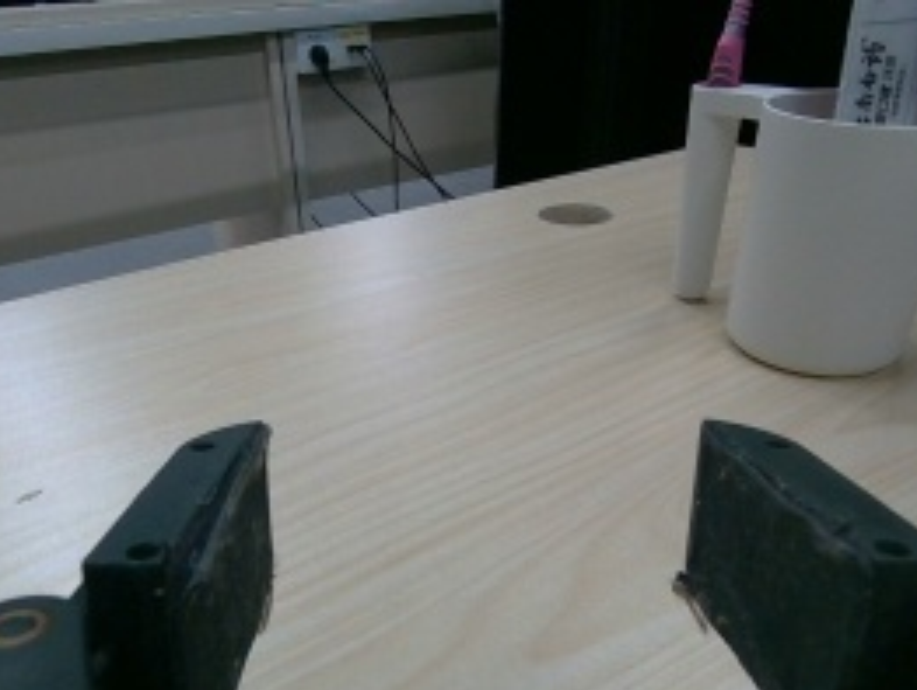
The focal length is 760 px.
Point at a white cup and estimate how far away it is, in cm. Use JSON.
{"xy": [859, 183], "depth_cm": 25.9}
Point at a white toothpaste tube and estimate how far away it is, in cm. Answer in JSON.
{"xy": [883, 33], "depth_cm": 26.8}
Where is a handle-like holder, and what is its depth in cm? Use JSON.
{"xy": [726, 106], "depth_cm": 31.4}
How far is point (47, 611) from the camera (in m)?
0.07
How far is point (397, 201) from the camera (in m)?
1.75
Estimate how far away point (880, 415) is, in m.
0.28
